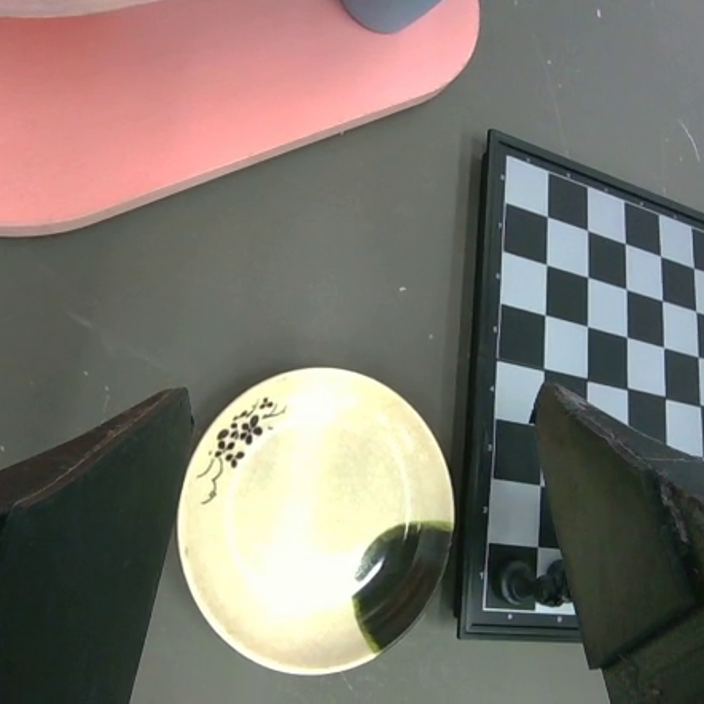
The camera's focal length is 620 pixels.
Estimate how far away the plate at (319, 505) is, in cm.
30.2
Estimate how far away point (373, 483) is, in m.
0.345
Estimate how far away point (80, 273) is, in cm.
31.0
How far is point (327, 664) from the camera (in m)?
0.302
